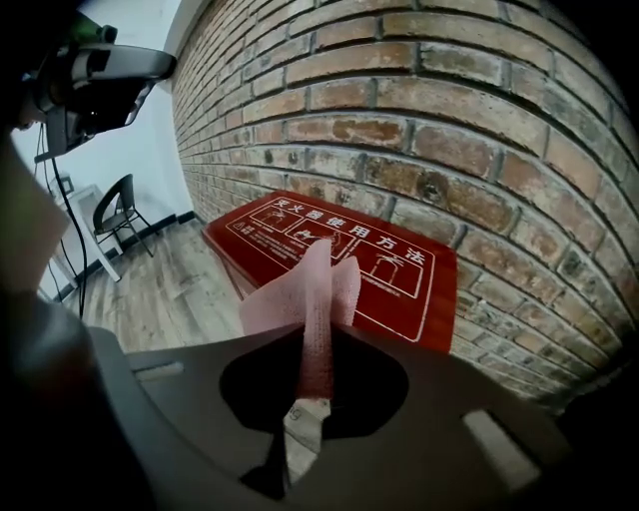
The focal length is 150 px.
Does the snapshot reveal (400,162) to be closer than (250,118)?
Yes

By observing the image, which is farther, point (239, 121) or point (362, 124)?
point (239, 121)

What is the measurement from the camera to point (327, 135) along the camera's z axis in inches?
8.73

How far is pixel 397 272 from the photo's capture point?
14.4 centimetres

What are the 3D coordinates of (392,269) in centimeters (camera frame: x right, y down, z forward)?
(7.5, 2.0, 14.7)

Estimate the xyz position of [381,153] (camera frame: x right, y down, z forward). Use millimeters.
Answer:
(90, -144, 189)

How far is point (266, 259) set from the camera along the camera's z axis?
16.2 centimetres

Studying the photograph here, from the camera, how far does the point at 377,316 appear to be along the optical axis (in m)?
0.112

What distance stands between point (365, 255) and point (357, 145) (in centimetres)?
17.5

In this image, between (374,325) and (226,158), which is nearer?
(374,325)

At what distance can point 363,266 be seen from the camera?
0.493 feet

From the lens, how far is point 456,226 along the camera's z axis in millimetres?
170

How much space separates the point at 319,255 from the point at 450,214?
0.648 feet

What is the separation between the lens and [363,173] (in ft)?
0.728

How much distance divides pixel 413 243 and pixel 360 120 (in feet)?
0.642

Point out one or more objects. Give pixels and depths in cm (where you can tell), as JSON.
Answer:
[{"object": "cloth", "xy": [306, 289]}, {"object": "box", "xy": [348, 251], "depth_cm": 16.8}]

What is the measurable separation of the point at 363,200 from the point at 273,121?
0.272 meters

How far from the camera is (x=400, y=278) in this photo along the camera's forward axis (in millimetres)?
138
